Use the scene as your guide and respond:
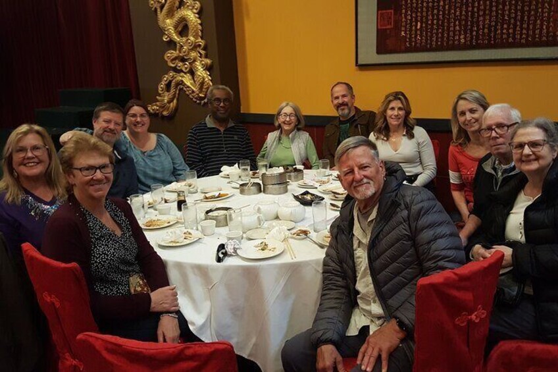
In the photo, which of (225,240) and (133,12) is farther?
(133,12)

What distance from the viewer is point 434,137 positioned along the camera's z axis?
12.1 feet

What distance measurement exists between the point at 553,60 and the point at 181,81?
347cm

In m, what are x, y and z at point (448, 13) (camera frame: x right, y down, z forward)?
(1.37, -1.39, 3.42)

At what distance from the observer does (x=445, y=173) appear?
3.67 metres

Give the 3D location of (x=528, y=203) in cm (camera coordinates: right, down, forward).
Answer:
(102, 7, 174)

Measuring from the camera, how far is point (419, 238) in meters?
1.50

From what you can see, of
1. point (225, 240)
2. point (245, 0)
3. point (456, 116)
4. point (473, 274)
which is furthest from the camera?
point (245, 0)

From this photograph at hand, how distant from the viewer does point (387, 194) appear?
5.16 ft

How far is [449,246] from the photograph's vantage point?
4.86 feet

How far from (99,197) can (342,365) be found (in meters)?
1.12

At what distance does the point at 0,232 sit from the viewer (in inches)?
71.6

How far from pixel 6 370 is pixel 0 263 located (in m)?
0.47

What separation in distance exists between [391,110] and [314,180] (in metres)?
0.90

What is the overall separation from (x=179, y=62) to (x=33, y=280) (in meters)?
3.62

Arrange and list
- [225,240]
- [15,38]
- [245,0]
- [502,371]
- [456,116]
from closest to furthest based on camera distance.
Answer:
[502,371]
[225,240]
[456,116]
[245,0]
[15,38]

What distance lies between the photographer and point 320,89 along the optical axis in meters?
4.23

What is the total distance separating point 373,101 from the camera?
3.95m

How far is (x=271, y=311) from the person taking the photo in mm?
1701

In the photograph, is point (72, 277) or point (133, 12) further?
point (133, 12)

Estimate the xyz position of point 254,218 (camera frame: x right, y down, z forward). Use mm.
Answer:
(-113, 152, 2004)

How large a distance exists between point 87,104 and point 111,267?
4.11m
